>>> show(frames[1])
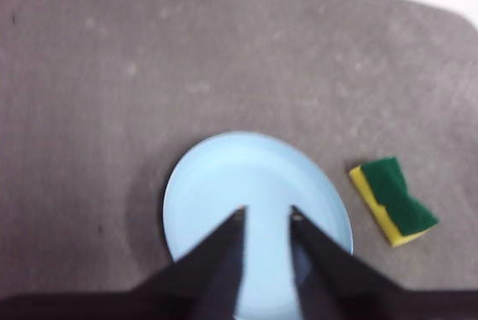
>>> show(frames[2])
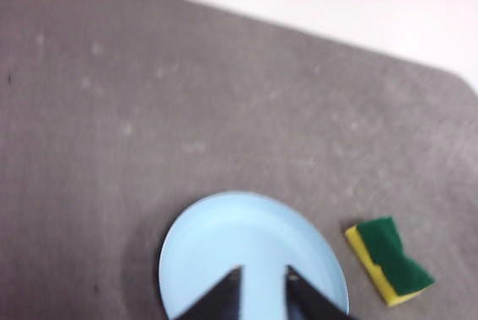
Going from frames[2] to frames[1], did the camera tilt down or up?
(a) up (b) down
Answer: b
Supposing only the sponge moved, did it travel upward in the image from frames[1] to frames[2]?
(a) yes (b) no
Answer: b
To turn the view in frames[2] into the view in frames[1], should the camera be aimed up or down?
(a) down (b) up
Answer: a
